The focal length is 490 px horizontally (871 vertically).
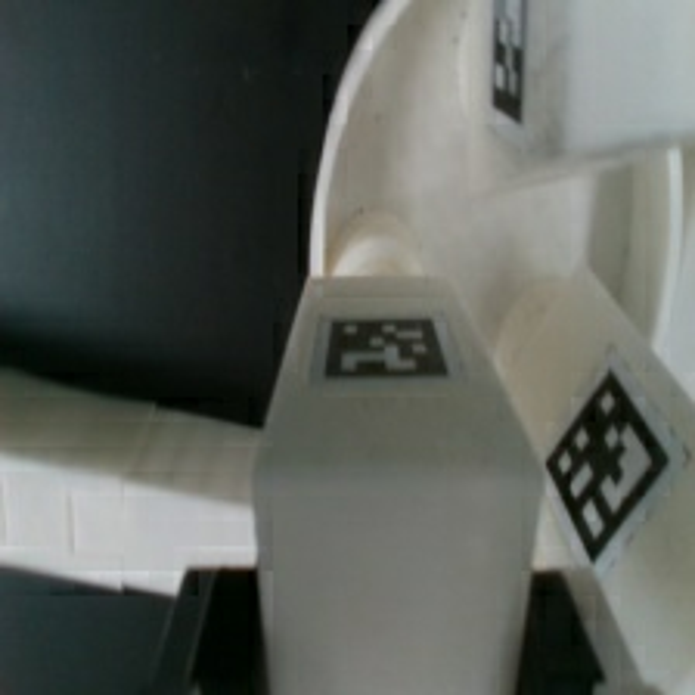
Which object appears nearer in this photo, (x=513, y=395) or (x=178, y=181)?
(x=513, y=395)

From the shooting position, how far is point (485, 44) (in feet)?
0.364

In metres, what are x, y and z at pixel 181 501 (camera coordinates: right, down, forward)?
(-0.052, 0.027, 0.150)

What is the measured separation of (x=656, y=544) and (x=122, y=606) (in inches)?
7.10

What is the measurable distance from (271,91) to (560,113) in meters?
0.104

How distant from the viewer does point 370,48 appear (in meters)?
0.128

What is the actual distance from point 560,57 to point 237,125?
0.111 metres

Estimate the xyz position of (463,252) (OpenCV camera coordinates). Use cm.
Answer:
(3.6, -1.6, 15.9)

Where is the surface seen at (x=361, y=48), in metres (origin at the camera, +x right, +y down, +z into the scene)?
(0.002, -0.044, 0.129)

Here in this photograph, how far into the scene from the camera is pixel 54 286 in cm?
16.8

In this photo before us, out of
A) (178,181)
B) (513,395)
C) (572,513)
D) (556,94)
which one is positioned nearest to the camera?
(556,94)

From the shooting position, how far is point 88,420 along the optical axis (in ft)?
0.535

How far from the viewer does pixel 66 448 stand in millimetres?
152

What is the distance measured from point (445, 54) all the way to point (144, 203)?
10.0 centimetres

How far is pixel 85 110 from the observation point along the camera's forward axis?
0.157 m

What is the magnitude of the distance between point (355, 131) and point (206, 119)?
51 mm

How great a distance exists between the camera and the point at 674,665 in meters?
0.090

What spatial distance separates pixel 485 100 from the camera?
0.113 metres

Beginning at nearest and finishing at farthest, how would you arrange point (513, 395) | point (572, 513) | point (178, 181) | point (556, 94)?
point (556, 94) → point (572, 513) → point (513, 395) → point (178, 181)

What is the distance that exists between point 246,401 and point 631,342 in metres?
0.121

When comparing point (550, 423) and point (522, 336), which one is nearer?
point (550, 423)

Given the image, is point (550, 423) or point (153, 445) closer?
point (550, 423)

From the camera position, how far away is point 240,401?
17.7 centimetres
